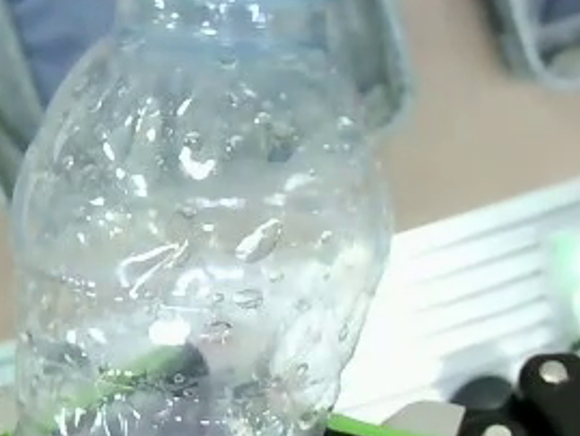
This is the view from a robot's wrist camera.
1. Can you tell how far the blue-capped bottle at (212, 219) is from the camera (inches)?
Approximately 3.3 in.
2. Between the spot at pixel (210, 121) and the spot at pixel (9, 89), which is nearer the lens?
The spot at pixel (210, 121).
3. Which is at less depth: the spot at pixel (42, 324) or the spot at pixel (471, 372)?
The spot at pixel (42, 324).
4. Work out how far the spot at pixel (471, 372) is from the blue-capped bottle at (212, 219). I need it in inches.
Approximately 31.2 in.
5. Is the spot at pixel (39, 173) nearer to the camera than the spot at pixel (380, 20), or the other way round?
The spot at pixel (39, 173).
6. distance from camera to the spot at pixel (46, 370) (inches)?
Approximately 3.6 in.
